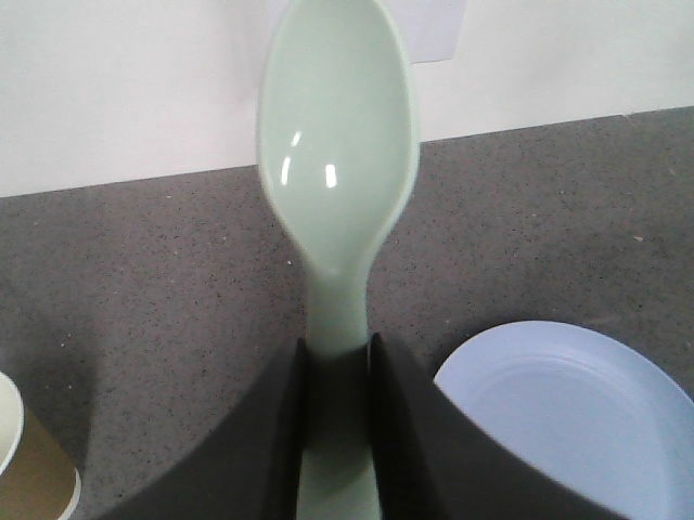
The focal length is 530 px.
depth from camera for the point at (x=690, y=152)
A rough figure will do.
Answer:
Roughly 64 centimetres from the viewpoint.
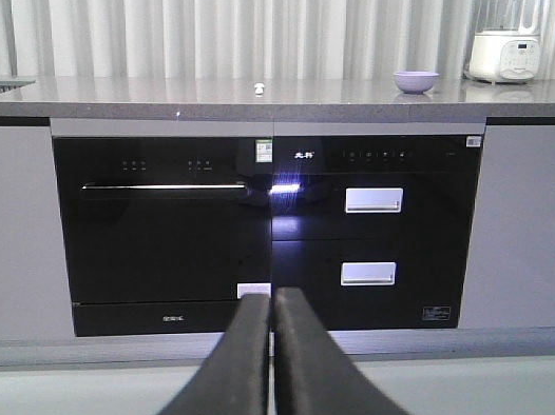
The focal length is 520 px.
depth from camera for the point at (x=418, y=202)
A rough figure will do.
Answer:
Roughly 151 centimetres from the viewpoint.
